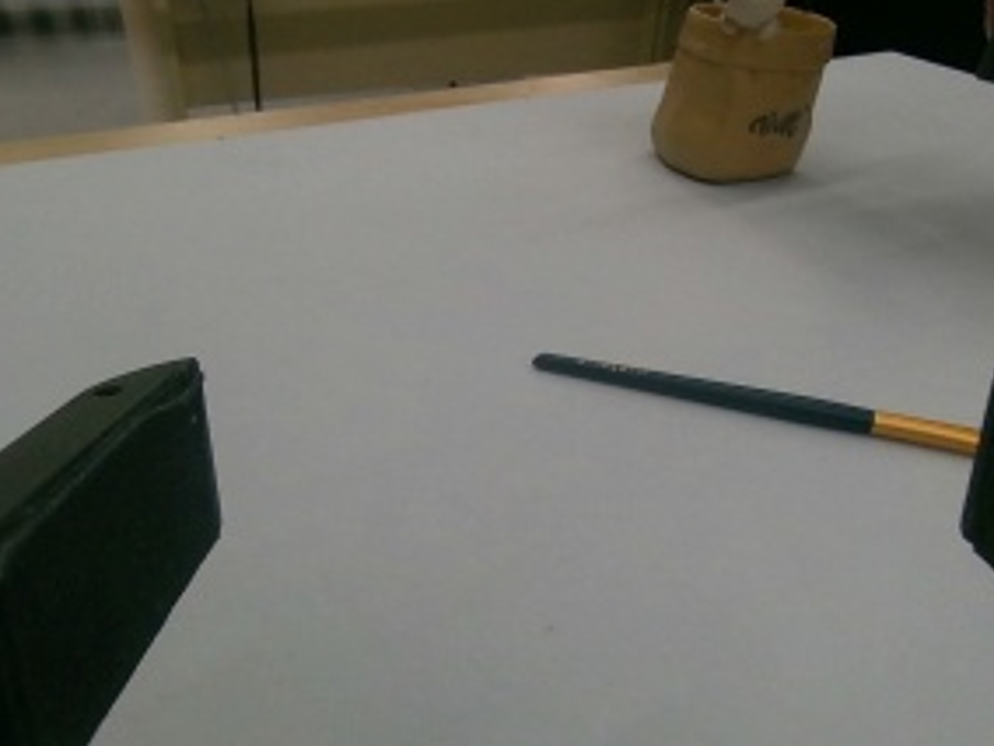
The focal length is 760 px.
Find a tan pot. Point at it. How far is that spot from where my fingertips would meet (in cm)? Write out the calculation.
Where the fingertips would meet: at (578, 391), depth ≈ 11.2 cm
Tan pot: at (729, 131), depth ≈ 38.7 cm
Ahead = object depth - fingertip depth = 38.7 - 11.2 = 27.5 cm
Right of the fingertips ≈ 10.2 cm
Down from the fingertips ≈ -12.8 cm
Straight-line distance = √(ahead² + right² + down²) = √(27.5² + 10.2² + (-12.8)²) = 32.0 cm
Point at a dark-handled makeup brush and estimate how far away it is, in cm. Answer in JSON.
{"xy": [750, 401], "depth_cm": 24.6}
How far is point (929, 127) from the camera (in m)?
0.506
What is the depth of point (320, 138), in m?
0.425
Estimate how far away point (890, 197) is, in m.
0.408
